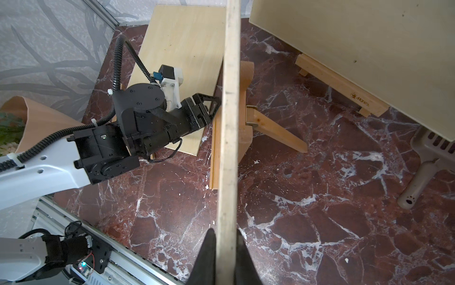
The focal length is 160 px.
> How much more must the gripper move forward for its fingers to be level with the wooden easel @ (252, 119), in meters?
0.136 m.
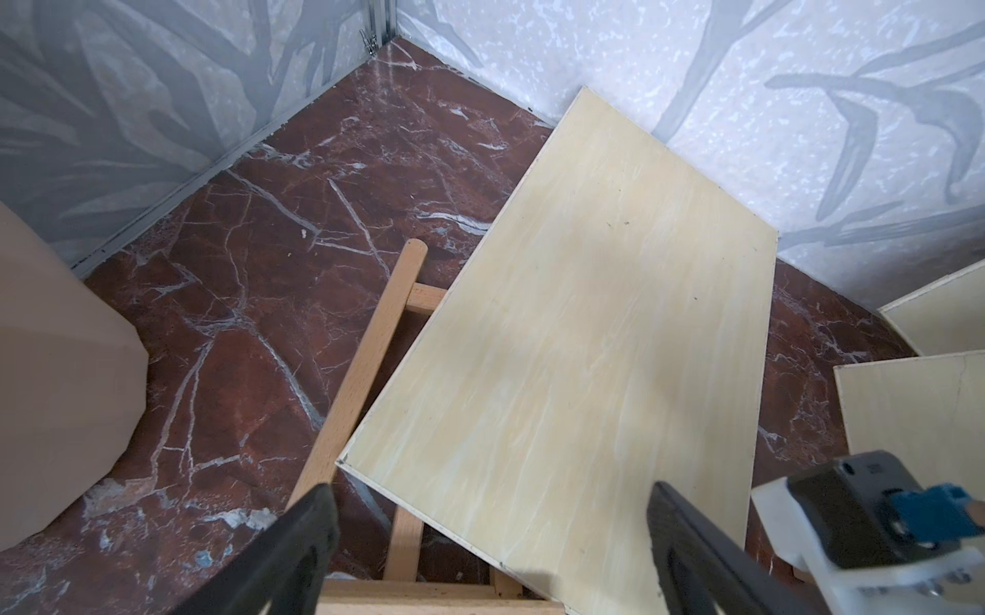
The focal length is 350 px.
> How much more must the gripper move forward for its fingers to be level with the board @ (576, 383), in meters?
0.158 m.
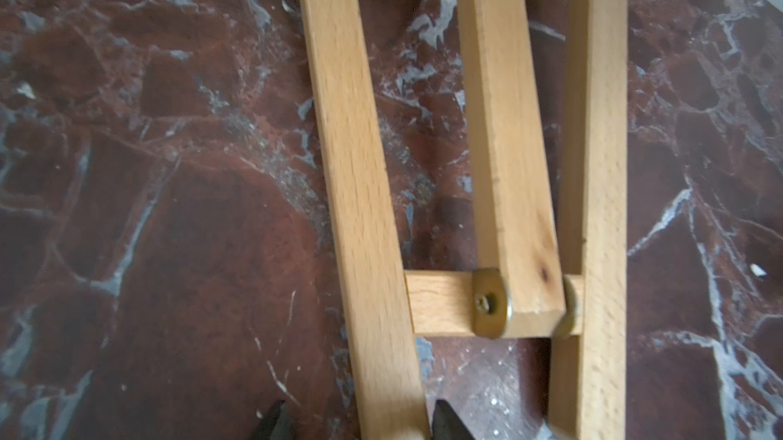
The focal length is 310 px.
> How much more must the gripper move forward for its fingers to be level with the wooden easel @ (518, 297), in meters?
0.010 m.
